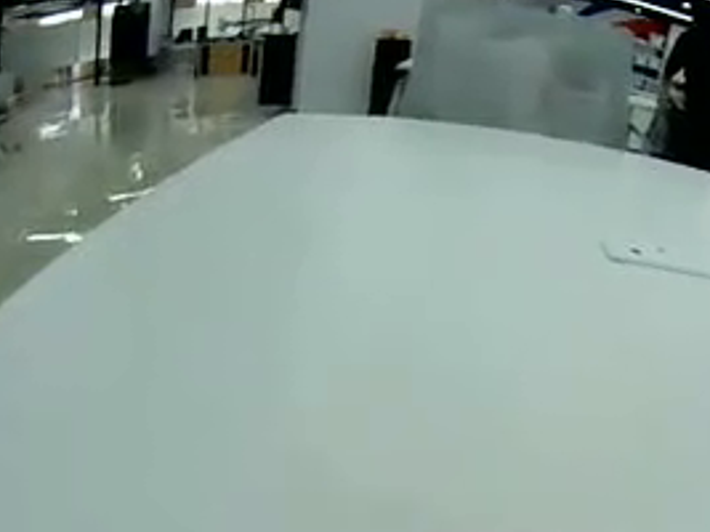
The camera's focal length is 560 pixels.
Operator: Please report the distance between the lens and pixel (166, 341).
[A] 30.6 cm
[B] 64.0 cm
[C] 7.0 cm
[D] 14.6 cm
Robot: [A] 30.6 cm
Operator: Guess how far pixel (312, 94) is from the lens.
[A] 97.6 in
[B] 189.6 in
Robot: [B] 189.6 in
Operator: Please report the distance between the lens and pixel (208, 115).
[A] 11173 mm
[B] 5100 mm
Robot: [B] 5100 mm
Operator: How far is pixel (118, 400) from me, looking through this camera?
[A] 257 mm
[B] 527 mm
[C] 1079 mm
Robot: [A] 257 mm
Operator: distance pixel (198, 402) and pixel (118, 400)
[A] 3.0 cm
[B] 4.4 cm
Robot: [B] 4.4 cm
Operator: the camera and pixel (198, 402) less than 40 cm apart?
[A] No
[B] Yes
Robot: [B] Yes
